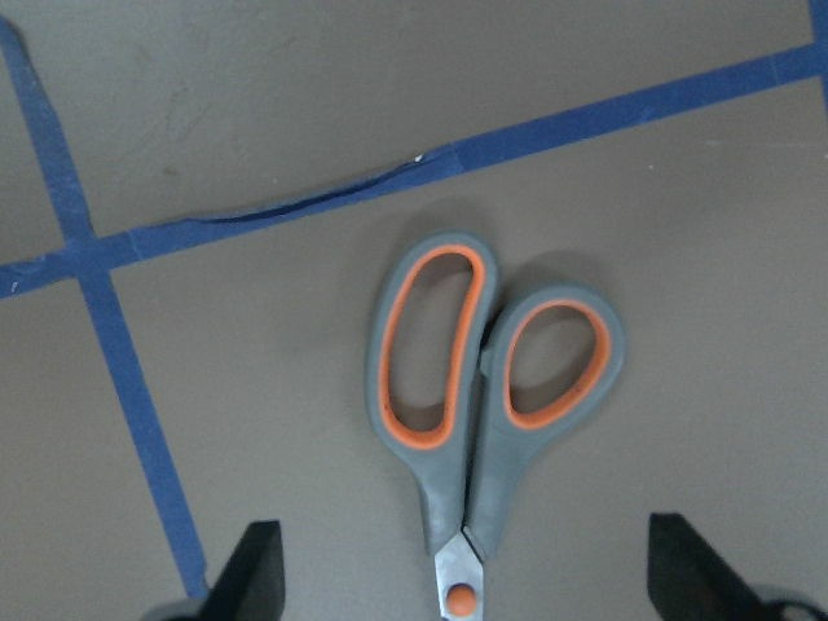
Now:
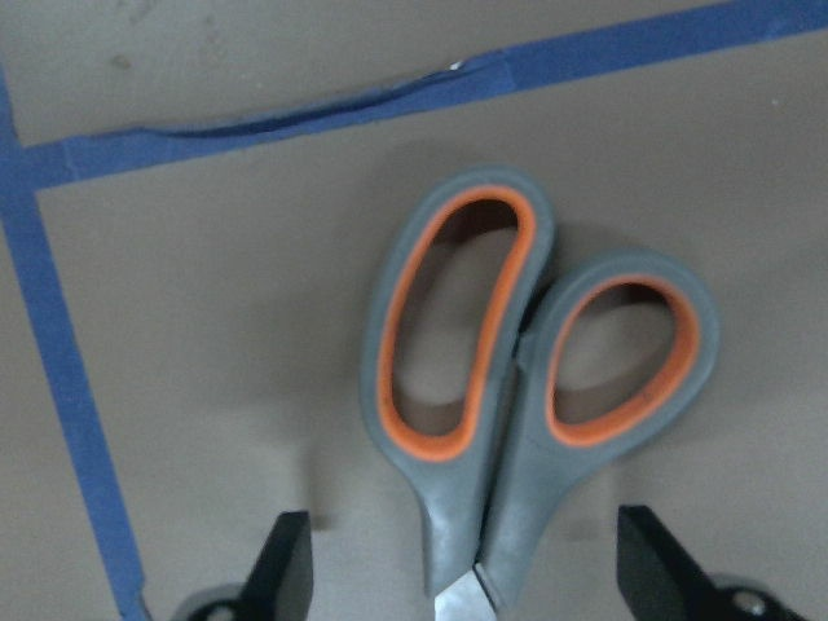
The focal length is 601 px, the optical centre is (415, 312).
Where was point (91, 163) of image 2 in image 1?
[151, 247]
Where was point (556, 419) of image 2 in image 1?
[514, 411]
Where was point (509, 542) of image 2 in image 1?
[486, 507]
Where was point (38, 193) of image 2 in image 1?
[111, 271]
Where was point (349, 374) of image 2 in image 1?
[356, 390]
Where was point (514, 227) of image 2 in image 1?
[470, 271]
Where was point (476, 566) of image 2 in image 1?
[464, 528]
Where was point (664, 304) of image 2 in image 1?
[585, 320]
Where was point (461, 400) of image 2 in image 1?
[441, 402]
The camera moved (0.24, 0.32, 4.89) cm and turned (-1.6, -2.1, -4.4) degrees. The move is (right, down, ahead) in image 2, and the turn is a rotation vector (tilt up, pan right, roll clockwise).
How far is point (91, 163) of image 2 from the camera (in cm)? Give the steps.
Same point in image 1: (151, 247)
Lens distortion: small
Without the rotation = (151, 247) rotated by (1.6, 2.1, 4.4) degrees = (182, 212)
Shift in x = 182 - 91 = 91 px
Pixels from centre = 182 - 415 = -233 px
Depth = (focal length * move right - pixels from centre * move ahead) / shift = (601 * 0.24 - (-233) * 4.89) / 91 = (144.24 - (-1139.37)) / 91 = 1283.61 / 91 = 14.1 cm
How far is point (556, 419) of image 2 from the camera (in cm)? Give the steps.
Same point in image 1: (514, 411)
Lens distortion: small
Without the rotation = (514, 411) rotated by (1.6, 2.1, 4.4) degrees = (529, 403)
Shift in x = 529 - 556 = -27 px
Pixels from centre = 529 - 415 = 114 px
Depth = (focal length * move right - pixels from centre * move ahead) / shift = (601 * 0.24 - 114 * 4.89) / (-27) = (144.24 - 557.46) / (-27) = -413.22 / (-27) = 15.3 cm
